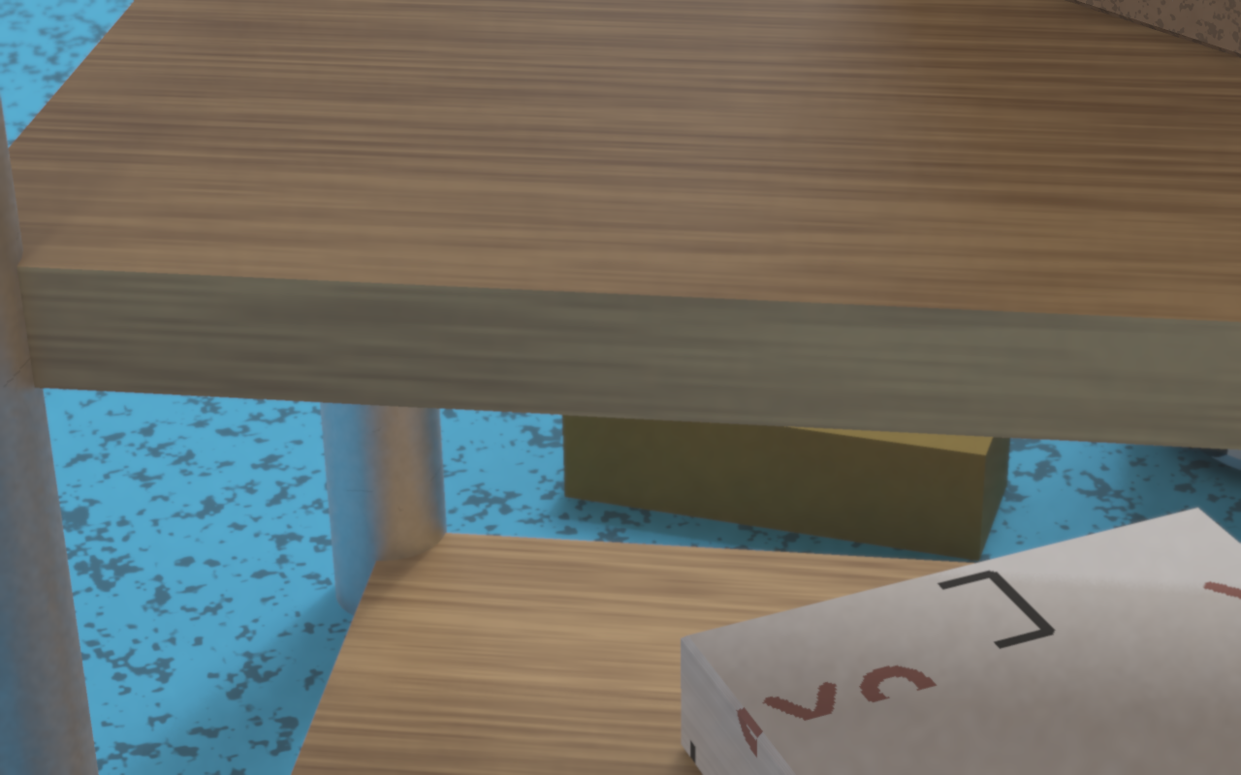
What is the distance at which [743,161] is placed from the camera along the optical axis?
24.3cm

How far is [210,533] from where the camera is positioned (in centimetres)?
45.5

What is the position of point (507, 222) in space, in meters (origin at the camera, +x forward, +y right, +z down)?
(0.232, -0.010, -0.015)

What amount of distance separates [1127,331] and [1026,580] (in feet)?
0.549

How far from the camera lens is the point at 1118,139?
246 millimetres

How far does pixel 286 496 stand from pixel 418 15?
0.200 meters

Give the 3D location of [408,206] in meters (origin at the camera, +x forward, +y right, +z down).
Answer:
(0.236, -0.020, -0.017)

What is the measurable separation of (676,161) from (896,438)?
0.201 metres

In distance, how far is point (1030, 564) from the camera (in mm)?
381

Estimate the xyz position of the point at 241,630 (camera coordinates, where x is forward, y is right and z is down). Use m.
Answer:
(0.428, -0.063, 0.041)

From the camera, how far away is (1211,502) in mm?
458

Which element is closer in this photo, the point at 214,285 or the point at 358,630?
the point at 214,285

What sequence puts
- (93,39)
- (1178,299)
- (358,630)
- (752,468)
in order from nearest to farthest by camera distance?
1. (1178,299)
2. (358,630)
3. (752,468)
4. (93,39)

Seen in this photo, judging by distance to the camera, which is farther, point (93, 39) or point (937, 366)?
point (93, 39)

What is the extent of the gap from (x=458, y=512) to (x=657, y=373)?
0.789ft

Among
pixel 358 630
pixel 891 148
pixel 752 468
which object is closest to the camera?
pixel 891 148

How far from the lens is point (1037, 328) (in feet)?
0.707

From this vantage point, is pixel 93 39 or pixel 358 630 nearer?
pixel 358 630

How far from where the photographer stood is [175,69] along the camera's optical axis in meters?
0.267

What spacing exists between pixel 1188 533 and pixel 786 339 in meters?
0.186

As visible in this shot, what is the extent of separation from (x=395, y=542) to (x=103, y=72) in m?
0.167

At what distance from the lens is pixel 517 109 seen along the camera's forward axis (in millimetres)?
255

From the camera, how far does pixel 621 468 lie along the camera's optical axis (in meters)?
0.457
